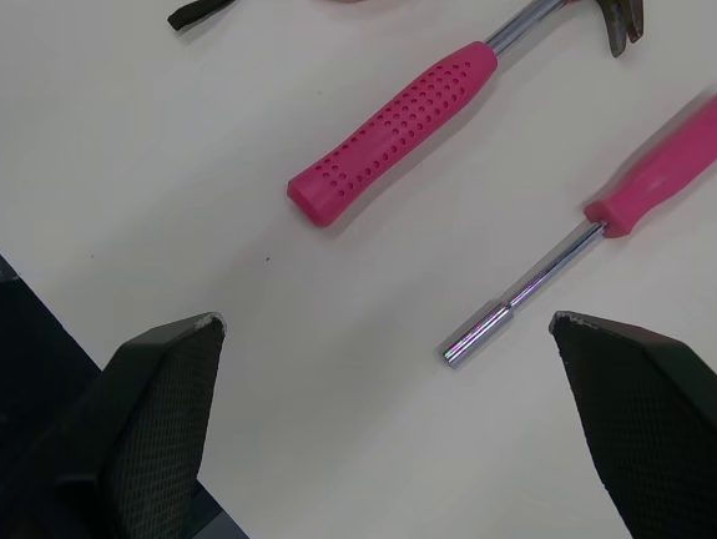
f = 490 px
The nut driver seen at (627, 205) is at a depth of 21.6 cm.
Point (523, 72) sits 23.8 cm from the camera.
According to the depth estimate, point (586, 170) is 23.4 cm from the camera.
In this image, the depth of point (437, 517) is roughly 20.9 cm.
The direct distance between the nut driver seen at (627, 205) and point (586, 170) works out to 2.8 cm.
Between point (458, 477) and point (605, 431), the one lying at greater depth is point (458, 477).
